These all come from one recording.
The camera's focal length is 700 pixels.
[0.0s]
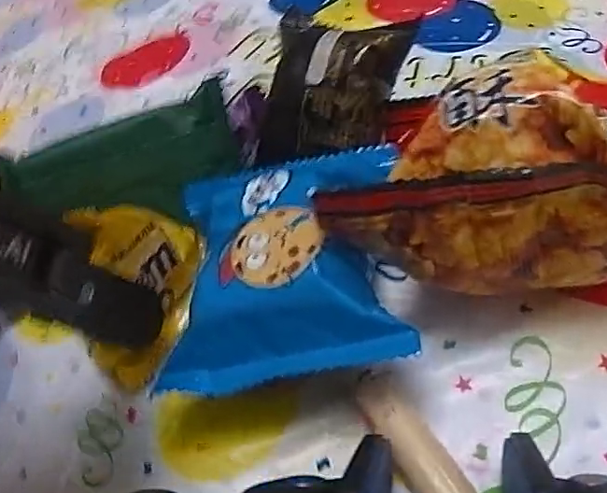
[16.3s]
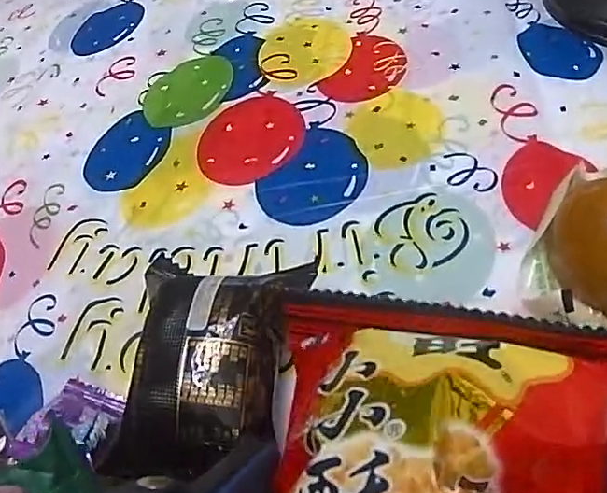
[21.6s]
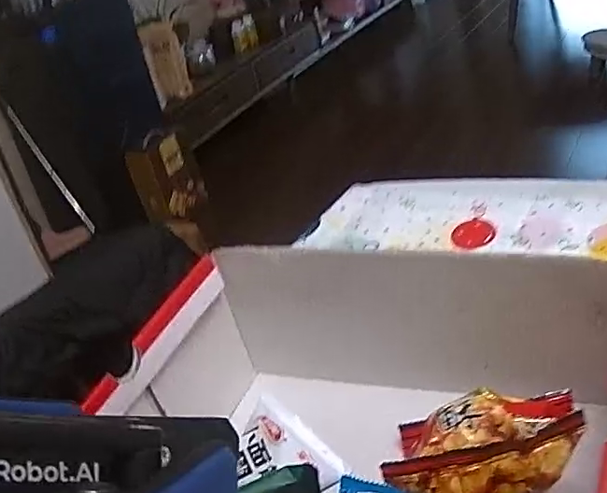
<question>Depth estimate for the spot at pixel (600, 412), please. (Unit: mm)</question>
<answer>385</answer>
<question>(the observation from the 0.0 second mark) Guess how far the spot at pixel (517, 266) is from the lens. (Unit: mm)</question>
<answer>165</answer>
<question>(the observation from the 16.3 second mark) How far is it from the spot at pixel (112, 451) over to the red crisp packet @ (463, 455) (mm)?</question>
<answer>100</answer>
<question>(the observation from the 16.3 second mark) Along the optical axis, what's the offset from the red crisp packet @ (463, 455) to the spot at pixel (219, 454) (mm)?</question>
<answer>58</answer>
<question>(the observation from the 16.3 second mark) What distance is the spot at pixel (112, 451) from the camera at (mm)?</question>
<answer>172</answer>
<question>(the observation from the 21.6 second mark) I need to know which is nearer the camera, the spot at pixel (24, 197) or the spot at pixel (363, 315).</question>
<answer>spot at pixel (363, 315)</answer>
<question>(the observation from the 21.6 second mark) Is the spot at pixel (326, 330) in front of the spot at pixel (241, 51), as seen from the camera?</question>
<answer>yes</answer>
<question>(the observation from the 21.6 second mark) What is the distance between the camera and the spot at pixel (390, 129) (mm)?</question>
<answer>2755</answer>
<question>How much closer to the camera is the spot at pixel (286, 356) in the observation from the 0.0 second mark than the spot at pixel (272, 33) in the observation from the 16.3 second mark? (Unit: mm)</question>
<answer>165</answer>
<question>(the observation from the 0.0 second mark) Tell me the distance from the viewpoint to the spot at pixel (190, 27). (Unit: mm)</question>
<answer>351</answer>
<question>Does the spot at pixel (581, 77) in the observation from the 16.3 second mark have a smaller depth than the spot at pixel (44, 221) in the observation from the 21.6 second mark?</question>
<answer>yes</answer>
